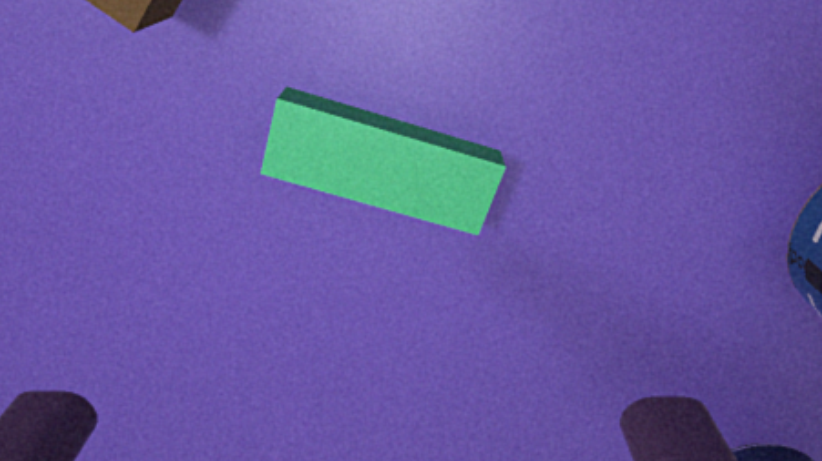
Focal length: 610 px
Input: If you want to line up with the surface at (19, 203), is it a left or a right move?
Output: left
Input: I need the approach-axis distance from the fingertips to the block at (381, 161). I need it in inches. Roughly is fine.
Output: 5
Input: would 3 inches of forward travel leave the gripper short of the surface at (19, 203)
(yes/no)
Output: Yes
